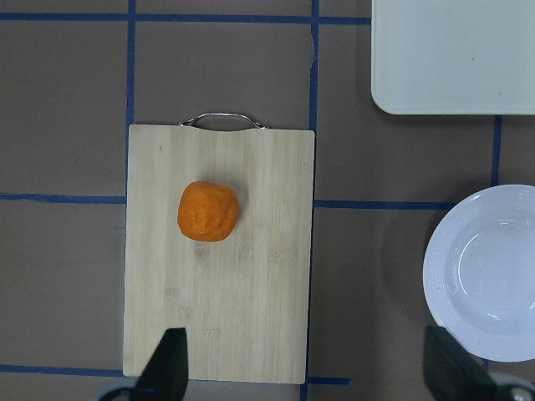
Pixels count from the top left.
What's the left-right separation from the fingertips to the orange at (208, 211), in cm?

8.4 cm to the left

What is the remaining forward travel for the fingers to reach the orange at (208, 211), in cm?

28.4 cm

